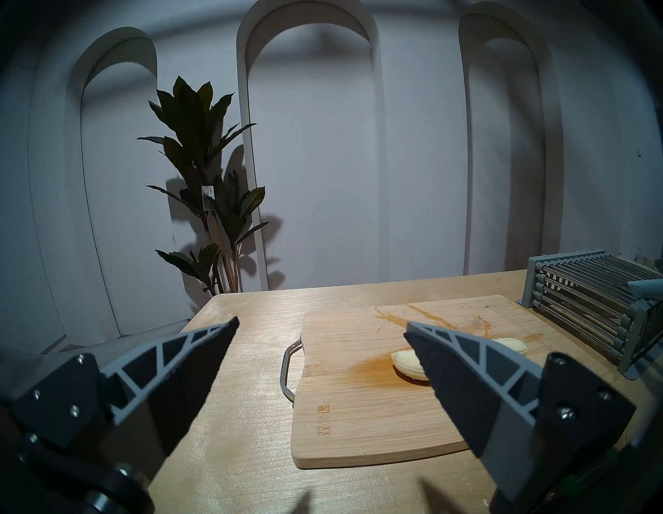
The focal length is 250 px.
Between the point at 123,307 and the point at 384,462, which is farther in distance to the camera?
the point at 123,307

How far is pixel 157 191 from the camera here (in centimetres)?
156.0

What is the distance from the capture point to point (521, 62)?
141.7cm

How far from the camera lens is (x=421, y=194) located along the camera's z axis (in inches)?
57.10

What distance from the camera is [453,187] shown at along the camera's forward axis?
1.445m

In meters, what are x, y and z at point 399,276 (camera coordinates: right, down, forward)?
(0.464, 0.137, 1.572)

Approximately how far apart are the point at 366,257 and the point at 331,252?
0.247m

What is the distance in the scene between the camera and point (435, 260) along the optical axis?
1552mm

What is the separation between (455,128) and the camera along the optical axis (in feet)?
4.476

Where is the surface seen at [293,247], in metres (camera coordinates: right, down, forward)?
(-0.218, -0.054, 1.705)

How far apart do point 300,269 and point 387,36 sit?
4.964ft

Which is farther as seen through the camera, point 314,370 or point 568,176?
point 568,176

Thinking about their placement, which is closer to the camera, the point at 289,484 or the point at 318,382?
the point at 289,484

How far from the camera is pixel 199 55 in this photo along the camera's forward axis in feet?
3.988

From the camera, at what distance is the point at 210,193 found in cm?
125.6

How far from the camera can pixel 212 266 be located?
134.2 centimetres

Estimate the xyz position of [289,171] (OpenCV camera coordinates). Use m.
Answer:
(-0.233, -0.535, 1.584)

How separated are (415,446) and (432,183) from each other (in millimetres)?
1487

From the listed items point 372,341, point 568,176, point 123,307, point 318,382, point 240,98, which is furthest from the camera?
point 123,307

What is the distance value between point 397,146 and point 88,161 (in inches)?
82.98

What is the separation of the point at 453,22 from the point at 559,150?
1102mm

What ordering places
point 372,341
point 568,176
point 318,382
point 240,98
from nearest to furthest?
1. point 318,382
2. point 372,341
3. point 240,98
4. point 568,176
